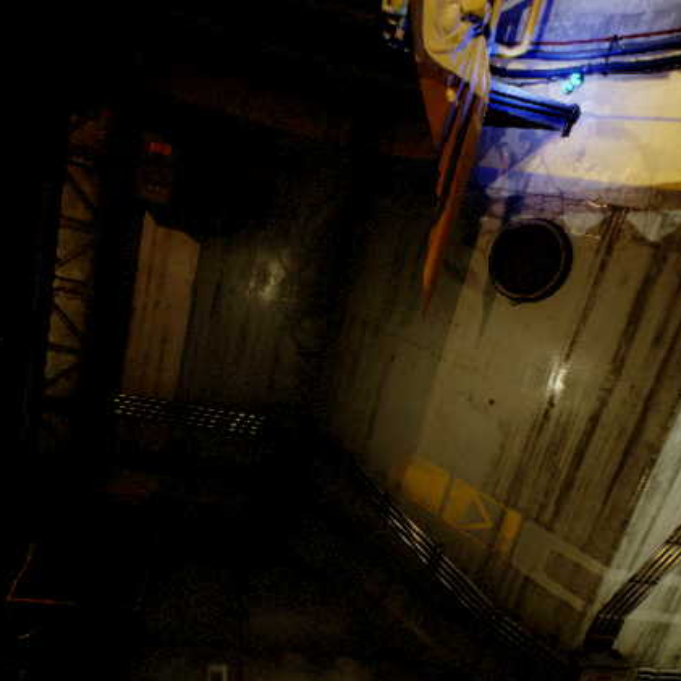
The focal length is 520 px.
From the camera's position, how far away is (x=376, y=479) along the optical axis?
6.64m

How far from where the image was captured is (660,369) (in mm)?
4525

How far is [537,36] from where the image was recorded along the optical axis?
5.30m

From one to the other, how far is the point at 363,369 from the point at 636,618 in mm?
3914

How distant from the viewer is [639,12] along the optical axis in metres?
4.69

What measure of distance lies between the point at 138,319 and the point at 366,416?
3276 millimetres

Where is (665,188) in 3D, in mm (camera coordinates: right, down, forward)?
(2749, -1275, 4532)

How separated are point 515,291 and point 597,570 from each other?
2.77 metres

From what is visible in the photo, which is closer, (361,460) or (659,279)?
(659,279)

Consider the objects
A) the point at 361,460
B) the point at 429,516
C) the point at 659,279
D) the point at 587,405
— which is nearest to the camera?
the point at 659,279

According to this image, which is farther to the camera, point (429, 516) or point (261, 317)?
point (261, 317)

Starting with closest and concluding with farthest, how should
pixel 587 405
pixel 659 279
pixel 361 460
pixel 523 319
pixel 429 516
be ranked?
pixel 659 279 → pixel 587 405 → pixel 523 319 → pixel 429 516 → pixel 361 460

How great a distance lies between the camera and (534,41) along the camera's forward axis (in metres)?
5.32

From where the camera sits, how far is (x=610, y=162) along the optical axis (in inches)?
190

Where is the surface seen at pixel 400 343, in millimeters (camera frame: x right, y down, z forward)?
(726, 58, 6402)

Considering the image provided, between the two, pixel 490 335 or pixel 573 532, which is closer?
pixel 573 532

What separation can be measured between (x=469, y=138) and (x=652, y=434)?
3080mm

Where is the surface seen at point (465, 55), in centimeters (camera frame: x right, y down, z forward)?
(111, -254, 480)

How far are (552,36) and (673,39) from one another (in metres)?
1.13

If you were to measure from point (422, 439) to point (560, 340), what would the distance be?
196 centimetres

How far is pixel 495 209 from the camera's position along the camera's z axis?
5.58m

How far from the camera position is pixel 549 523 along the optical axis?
5.14 meters

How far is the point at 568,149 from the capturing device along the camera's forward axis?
508cm
